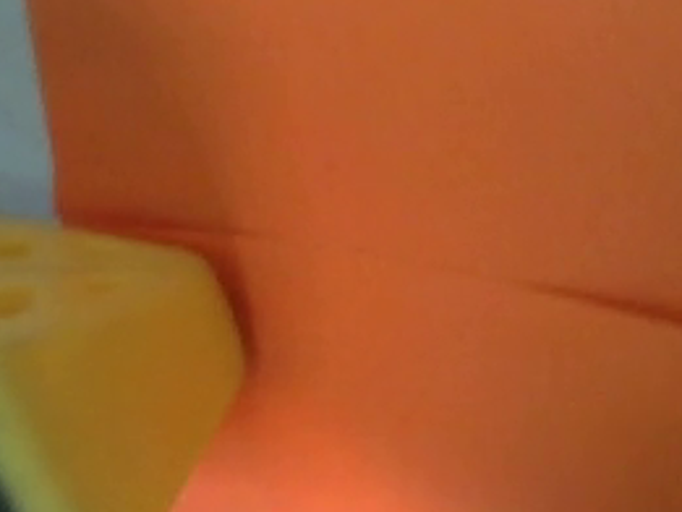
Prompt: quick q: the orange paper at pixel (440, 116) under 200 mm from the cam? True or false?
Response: True.

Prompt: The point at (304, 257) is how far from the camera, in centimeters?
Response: 12.0

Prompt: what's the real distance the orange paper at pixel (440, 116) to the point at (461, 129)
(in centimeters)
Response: 0.3

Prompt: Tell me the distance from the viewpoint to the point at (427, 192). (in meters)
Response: 0.108

